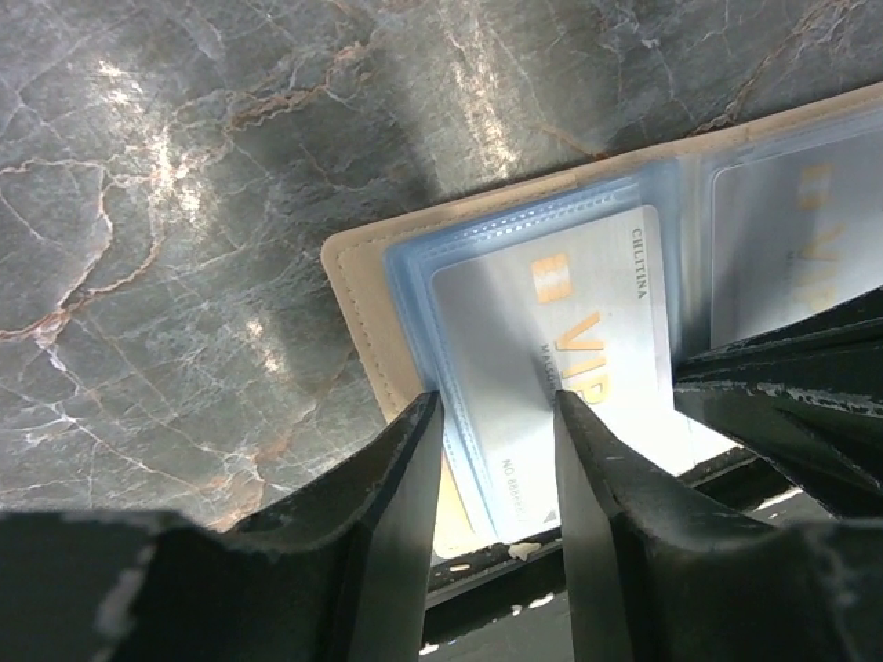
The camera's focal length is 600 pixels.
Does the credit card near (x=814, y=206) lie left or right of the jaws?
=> right
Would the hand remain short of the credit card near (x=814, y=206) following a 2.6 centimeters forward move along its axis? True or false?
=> True.
